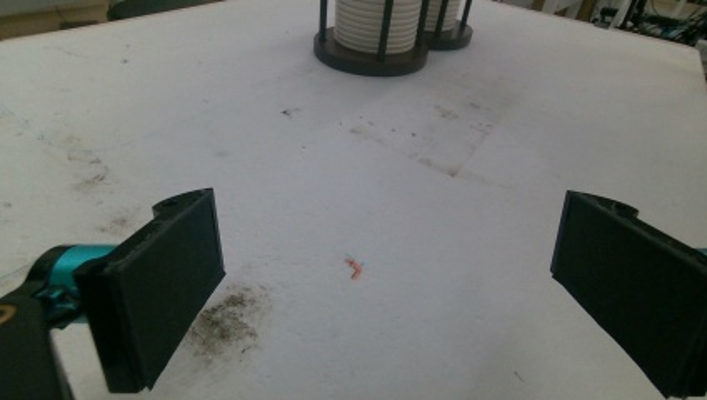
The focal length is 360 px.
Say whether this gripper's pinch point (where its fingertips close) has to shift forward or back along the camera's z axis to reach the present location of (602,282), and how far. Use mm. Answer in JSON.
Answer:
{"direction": "back", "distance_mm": 33}

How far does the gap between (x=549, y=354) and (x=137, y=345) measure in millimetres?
135

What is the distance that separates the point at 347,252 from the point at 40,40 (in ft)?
1.142

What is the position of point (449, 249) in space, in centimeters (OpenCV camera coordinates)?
(4.5, 2.3, 16.9)

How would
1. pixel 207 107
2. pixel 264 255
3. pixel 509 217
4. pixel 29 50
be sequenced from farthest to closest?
pixel 29 50 > pixel 207 107 > pixel 509 217 > pixel 264 255

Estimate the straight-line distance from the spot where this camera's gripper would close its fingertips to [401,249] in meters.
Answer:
0.056

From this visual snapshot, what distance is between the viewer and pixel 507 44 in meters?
0.417

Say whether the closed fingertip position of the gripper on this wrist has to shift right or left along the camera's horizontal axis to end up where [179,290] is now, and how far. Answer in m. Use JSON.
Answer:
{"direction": "left", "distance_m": 0.046}

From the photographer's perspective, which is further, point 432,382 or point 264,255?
point 264,255

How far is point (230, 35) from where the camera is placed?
1.183 ft

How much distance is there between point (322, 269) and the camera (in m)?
0.154

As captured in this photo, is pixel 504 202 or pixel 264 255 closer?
pixel 264 255

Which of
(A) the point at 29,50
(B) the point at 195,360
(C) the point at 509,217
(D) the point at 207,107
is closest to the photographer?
(B) the point at 195,360

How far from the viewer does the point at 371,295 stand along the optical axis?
0.479ft

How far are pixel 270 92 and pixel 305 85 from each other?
0.099 ft

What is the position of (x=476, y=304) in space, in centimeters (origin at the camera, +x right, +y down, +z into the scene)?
(5.0, 4.2, 14.7)

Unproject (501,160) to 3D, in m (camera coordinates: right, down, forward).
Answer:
(0.093, -0.025, 0.229)

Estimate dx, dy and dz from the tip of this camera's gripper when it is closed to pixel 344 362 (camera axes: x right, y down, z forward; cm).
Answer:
(-1.3, 4.9, 1.1)

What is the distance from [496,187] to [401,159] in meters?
0.057

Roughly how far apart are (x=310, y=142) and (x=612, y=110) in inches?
10.20

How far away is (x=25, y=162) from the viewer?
0.190 meters

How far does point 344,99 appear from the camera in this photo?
0.904 feet

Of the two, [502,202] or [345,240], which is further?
[502,202]

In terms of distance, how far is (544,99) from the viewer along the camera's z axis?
0.310 m

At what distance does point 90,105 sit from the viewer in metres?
0.238

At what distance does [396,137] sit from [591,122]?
0.543 ft

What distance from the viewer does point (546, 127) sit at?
0.884 ft
